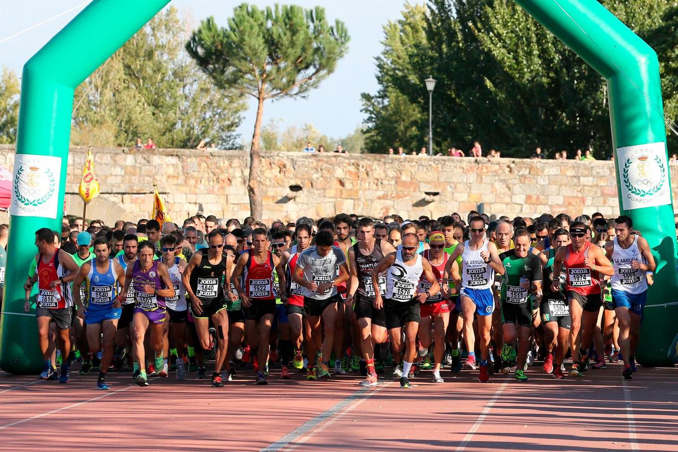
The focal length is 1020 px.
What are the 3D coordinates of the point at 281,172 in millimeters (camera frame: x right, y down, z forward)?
(-1518, -1414, 27094)

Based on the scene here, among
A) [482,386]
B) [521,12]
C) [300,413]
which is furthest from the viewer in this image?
[521,12]

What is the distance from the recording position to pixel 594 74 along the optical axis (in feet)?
111

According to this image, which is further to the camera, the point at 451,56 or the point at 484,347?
the point at 451,56

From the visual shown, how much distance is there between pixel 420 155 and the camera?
27750 mm

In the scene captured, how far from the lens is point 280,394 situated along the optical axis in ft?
34.4

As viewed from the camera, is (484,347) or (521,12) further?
(521,12)

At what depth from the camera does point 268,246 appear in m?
11.6

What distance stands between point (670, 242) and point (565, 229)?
1.24 meters

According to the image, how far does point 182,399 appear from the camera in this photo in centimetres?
1017

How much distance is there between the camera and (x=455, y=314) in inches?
481

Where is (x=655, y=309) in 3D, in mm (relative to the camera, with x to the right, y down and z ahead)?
(3772, 994, 12211)

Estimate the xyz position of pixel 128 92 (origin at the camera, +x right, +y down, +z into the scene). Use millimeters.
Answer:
(-9846, -6225, 47875)

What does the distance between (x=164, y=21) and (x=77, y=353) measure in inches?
1527

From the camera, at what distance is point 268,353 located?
1148cm

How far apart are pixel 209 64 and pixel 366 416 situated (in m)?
20.6

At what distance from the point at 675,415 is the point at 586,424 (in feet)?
3.14

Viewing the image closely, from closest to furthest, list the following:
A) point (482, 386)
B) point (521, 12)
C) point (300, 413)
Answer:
point (300, 413) < point (482, 386) < point (521, 12)

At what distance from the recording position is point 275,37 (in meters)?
27.5

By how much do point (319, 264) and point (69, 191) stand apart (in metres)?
16.1

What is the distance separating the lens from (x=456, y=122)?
3688 cm

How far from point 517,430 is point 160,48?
4453cm
